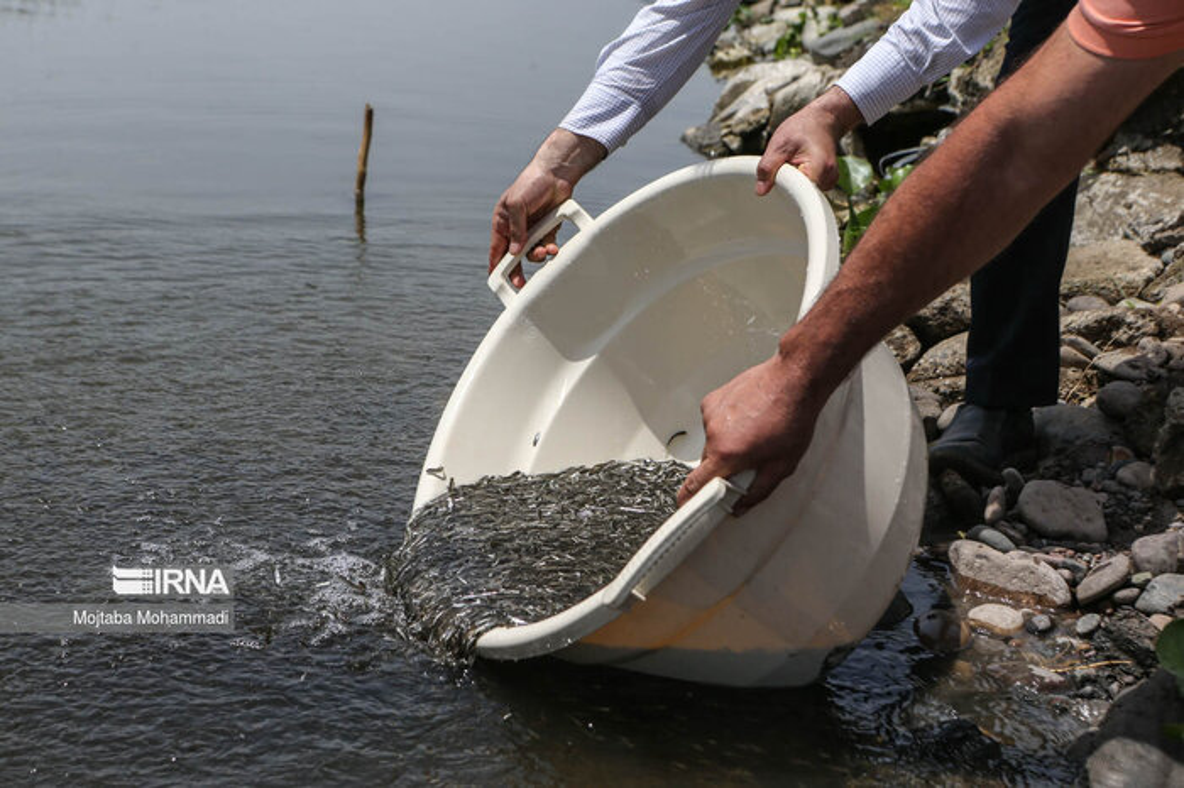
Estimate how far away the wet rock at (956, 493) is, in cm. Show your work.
Opposite edges: (938, 475), (981, 518)
Real size ≈ 18.0 cm
Size in the image = √((981 − 938)² + (518 − 475)²) = 61 px
Focal length ≈ 1200 px
Depth = focal length × real size / size in the image = 1200 × 18.0 / 61 = 354.1 cm
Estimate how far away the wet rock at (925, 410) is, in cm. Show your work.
Opposite edges: (912, 384), (932, 440)
Real size ≈ 20.2 cm
Size in the image = √((932 − 912)² + (440 − 384)²) = 59 px
Depth = focal length × real size / size in the image = 1200 × 20.2 / 59 = 410.8 cm
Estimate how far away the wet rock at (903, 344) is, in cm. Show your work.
Opposite edges: (893, 330), (915, 361)
Real size ≈ 14.3 cm
Size in the image = √((915 − 893)² + (361 − 330)²) = 38 px
Depth = focal length × real size / size in the image = 1200 × 14.3 / 38 = 451.6 cm
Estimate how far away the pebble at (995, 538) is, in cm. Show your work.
Opposite edges: (972, 529), (1016, 549)
Real size ≈ 13.8 cm
Size in the image = √((1016 − 972)² + (549 − 529)²) = 48 px
Depth = focal length × real size / size in the image = 1200 × 13.8 / 48 = 345.0 cm
